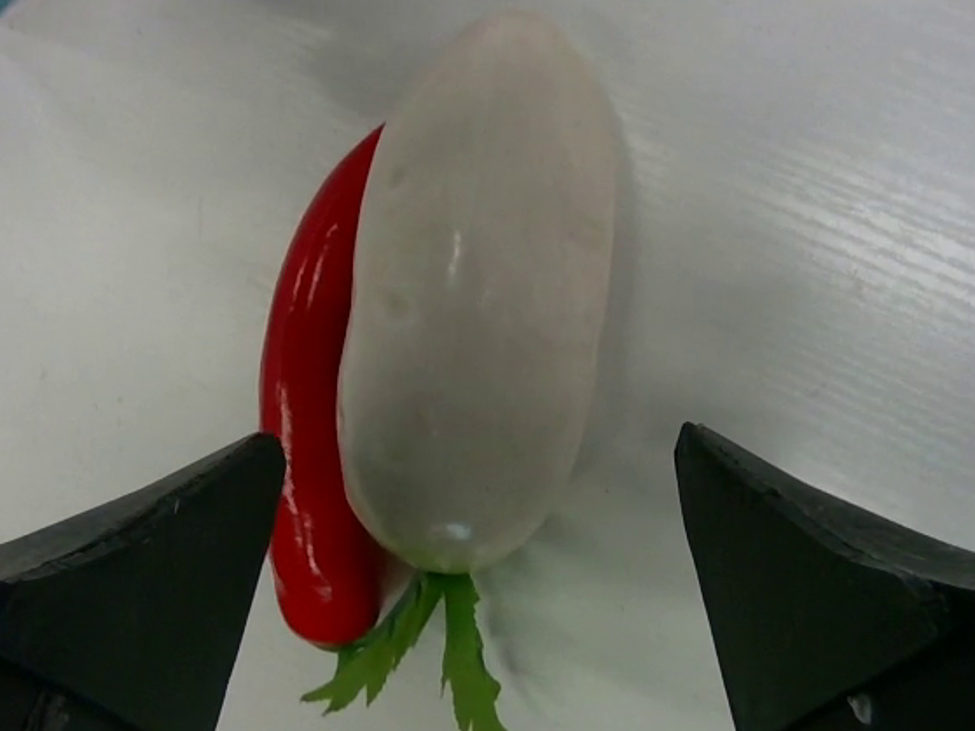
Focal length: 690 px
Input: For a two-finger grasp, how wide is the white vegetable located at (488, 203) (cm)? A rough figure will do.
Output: About 6 centimetres
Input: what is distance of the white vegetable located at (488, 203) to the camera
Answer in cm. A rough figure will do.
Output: About 14 centimetres
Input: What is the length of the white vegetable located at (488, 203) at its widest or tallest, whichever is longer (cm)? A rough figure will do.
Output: About 13 centimetres
